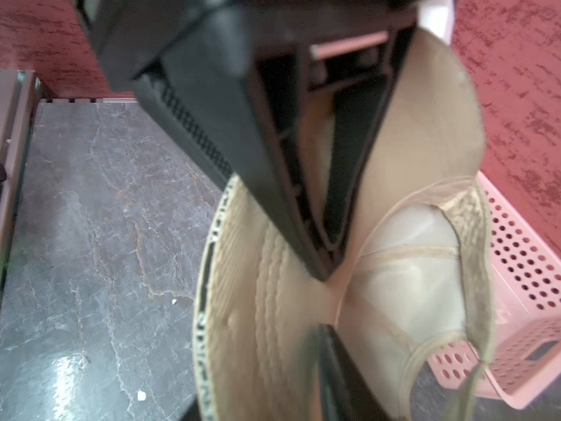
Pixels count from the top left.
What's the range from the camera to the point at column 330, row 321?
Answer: around 3.9 in
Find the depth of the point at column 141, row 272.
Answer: around 10.9 in
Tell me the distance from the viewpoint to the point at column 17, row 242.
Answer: around 10.3 in
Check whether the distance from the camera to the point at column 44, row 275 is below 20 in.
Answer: yes
